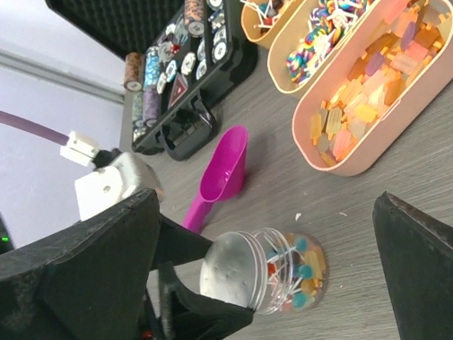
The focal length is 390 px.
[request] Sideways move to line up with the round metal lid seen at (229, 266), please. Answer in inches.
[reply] My estimate is 1.5 in to the left.
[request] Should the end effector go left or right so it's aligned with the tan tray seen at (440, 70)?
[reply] The tan tray seen at (440, 70)? right.
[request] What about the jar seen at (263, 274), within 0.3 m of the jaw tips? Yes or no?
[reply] yes
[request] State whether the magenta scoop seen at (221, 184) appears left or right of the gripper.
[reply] Left, judging by the image.
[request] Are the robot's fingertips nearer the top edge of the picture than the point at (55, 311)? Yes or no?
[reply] Yes.
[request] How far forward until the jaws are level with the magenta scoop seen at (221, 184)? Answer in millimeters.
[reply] Estimated 234 mm.
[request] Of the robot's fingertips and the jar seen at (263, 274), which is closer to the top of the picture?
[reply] The robot's fingertips are closer to the top edge than the jar seen at (263, 274).
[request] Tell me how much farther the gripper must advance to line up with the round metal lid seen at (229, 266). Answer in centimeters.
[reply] Around 7.0 cm to go.
